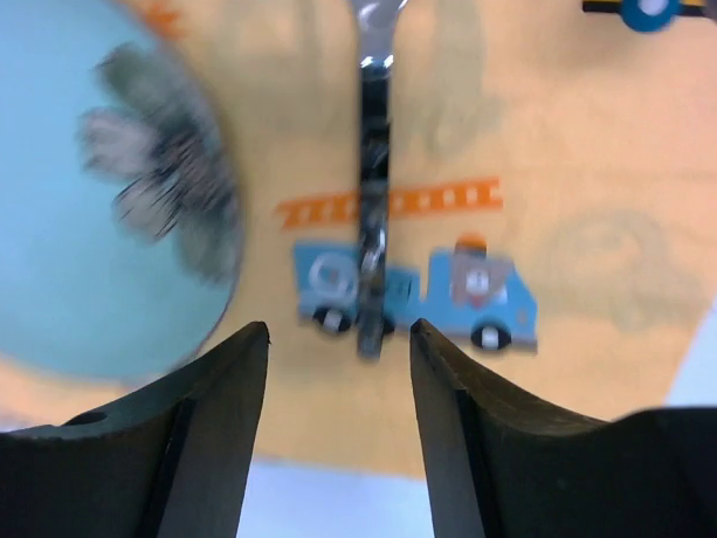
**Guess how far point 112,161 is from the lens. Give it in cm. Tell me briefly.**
Point 112,161 has a depth from the camera of 20.1 cm.

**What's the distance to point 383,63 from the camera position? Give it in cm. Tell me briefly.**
In this image, the depth of point 383,63 is roughly 17.3 cm.

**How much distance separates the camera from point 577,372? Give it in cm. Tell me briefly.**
The range from the camera to point 577,372 is 22.8 cm.

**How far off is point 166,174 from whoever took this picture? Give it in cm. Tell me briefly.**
In this image, the depth of point 166,174 is roughly 19.8 cm.

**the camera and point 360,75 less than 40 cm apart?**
Yes.

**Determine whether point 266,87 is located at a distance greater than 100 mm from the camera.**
Yes.

